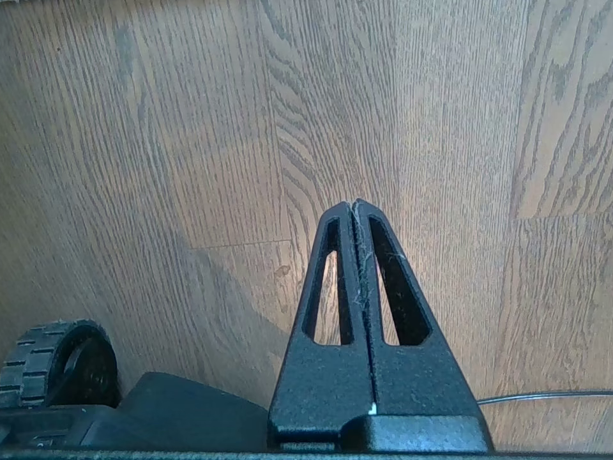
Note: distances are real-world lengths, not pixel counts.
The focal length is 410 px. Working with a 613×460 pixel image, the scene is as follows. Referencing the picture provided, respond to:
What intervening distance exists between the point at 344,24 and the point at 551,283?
0.37 meters

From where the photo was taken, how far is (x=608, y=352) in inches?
20.26

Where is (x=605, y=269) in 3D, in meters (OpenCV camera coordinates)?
(0.350, 0.046, 0.469)

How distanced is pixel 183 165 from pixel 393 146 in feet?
0.73

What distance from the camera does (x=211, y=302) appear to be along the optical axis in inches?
20.09

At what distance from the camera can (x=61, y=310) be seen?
0.52 metres

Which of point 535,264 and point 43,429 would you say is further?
point 535,264

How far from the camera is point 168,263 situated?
0.49 m

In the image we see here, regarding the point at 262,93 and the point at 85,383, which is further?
the point at 85,383

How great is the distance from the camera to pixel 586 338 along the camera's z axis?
19.91 inches

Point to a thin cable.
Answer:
(597, 393)

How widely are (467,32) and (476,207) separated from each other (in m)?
0.18

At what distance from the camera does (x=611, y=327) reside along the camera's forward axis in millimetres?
500

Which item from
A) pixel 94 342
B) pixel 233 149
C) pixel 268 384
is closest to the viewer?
pixel 233 149

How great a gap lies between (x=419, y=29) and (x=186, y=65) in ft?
0.74

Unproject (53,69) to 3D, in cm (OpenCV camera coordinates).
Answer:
(-24.8, -15.7, 40.9)

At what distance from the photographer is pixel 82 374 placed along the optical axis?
46.3cm

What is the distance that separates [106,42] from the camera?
39.8 cm
